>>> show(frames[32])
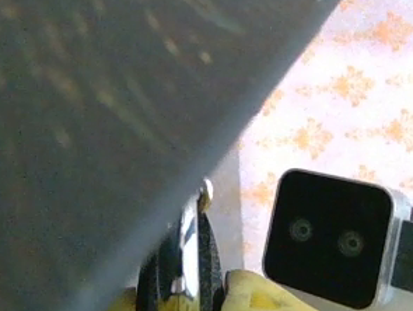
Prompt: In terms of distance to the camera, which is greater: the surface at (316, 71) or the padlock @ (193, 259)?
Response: The surface at (316, 71).

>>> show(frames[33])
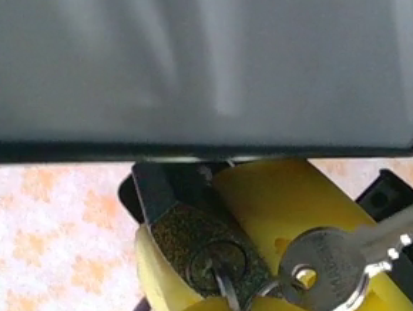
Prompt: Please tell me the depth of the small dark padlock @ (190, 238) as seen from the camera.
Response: Around 0.110 metres.

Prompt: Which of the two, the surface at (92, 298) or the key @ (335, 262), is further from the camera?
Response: The surface at (92, 298).

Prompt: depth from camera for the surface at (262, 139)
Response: Around 0.111 metres.

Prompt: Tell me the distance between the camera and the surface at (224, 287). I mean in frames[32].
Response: Around 0.092 metres.

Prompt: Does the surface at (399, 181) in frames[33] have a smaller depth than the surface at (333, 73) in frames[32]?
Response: Yes.

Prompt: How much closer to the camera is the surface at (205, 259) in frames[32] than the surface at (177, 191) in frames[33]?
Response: 0.030 metres.

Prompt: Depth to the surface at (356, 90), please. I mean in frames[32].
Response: Around 0.770 metres.

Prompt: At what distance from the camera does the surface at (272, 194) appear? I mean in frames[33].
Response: Around 0.122 metres.

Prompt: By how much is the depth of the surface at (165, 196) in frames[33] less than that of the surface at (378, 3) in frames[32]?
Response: 0.667 metres.

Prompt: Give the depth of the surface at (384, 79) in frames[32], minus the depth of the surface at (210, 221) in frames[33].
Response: 0.653 metres.

